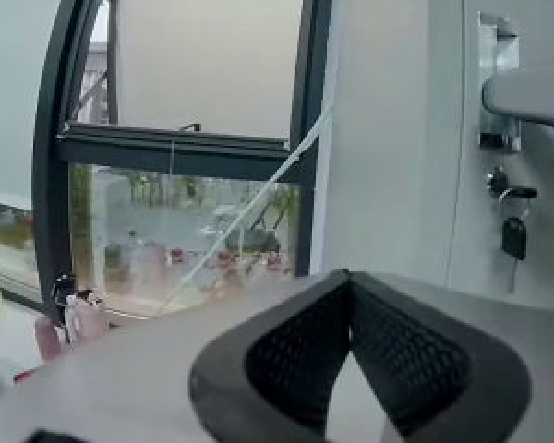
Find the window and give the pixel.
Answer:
(202,45)

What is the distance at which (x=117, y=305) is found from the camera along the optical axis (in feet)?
3.937

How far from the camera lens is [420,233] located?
0.174 meters

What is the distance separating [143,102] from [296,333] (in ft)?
3.994

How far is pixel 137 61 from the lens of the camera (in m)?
0.985

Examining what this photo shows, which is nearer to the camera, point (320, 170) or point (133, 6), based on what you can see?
point (320, 170)

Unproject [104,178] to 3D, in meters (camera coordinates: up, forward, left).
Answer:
(0.142, 1.137, 0.728)

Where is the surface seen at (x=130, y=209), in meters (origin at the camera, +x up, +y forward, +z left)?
(0.025, 1.174, 0.612)

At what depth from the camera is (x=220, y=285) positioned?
52.77 inches

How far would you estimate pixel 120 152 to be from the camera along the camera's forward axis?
88.3cm

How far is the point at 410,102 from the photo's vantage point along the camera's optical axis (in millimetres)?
172

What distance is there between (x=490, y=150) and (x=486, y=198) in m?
0.036

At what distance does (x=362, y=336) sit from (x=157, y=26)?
1.232m

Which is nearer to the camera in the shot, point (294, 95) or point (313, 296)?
point (313, 296)

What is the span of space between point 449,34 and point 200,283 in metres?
1.350

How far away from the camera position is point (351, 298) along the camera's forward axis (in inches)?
4.43

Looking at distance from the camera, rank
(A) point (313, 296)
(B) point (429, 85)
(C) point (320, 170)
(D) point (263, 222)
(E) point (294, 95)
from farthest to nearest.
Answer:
1. (D) point (263, 222)
2. (E) point (294, 95)
3. (C) point (320, 170)
4. (B) point (429, 85)
5. (A) point (313, 296)

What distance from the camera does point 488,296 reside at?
187 millimetres
